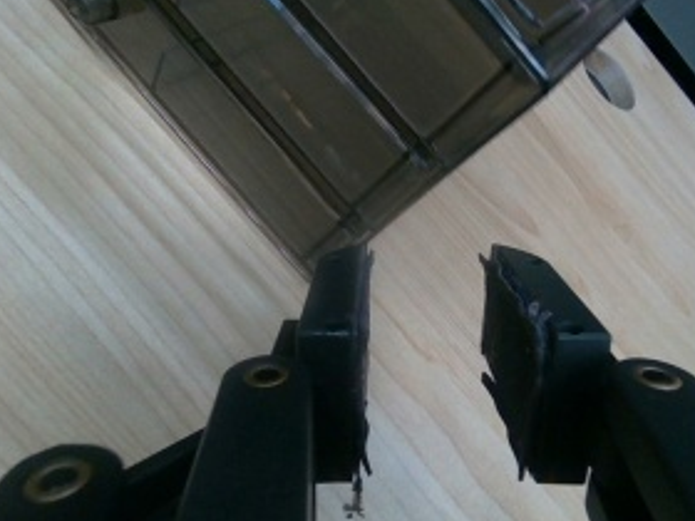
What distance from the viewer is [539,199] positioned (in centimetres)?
25.6

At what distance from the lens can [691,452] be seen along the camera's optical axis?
2.15 inches

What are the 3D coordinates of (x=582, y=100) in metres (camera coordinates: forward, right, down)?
(0.314, 0.139, -0.095)

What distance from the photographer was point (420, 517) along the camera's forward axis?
0.166 meters

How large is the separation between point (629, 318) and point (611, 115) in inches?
5.51

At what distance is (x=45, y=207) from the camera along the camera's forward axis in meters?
0.150

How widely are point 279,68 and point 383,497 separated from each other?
0.415 feet

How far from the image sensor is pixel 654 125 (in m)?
0.348

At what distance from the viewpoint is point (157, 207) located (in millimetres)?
165

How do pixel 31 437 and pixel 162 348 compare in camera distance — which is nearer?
pixel 31 437

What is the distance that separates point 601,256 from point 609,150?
0.264 feet

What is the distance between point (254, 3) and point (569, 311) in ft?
0.339

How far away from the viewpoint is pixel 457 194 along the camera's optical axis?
9.06 inches

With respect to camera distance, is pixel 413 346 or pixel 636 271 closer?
pixel 413 346

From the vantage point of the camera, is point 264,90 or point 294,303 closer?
point 264,90

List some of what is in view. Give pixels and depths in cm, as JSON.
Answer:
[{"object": "small knob", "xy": [90, 1], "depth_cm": 15.5}]

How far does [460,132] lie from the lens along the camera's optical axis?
0.376ft

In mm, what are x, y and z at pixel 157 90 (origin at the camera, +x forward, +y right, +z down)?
(172, -59, -53)
